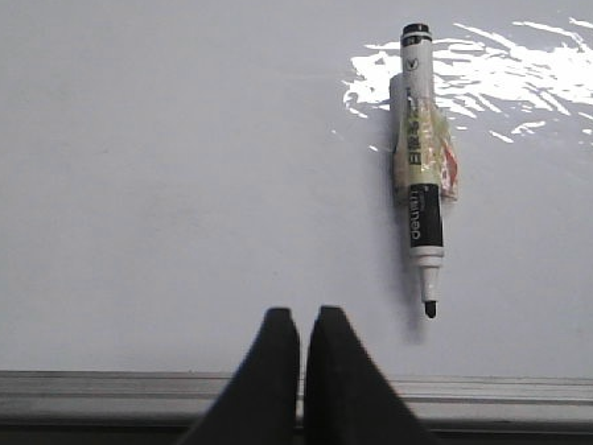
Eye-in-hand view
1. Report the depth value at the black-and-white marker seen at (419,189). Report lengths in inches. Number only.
11.1
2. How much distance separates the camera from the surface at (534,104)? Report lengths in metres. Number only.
0.322
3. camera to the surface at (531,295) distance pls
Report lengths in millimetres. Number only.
298
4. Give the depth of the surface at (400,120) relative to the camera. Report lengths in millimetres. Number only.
295
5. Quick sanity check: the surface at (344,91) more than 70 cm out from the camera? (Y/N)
N.
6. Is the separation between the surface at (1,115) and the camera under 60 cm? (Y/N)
Y.
